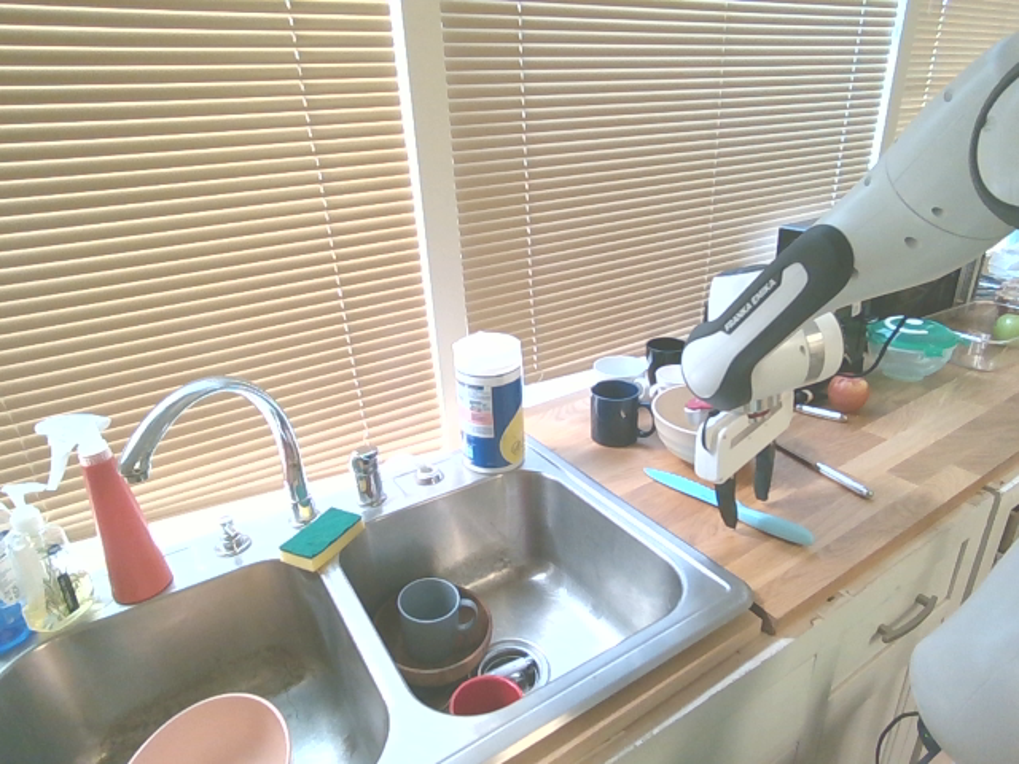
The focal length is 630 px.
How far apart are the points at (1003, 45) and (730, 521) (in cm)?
60.3
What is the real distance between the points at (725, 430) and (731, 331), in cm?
19.0
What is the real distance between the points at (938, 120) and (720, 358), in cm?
27.3
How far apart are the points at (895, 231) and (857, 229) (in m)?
0.028
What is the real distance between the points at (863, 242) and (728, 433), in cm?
32.7
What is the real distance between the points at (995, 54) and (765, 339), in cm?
26.2
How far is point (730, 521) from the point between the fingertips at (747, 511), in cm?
5.1
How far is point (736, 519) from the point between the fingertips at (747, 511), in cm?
5.2
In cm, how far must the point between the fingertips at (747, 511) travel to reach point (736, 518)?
5.2
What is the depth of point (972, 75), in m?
0.421
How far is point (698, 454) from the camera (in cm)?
79.2
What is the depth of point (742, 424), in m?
0.802
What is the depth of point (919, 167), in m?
0.456
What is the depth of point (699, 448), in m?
0.788
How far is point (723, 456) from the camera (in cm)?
78.2
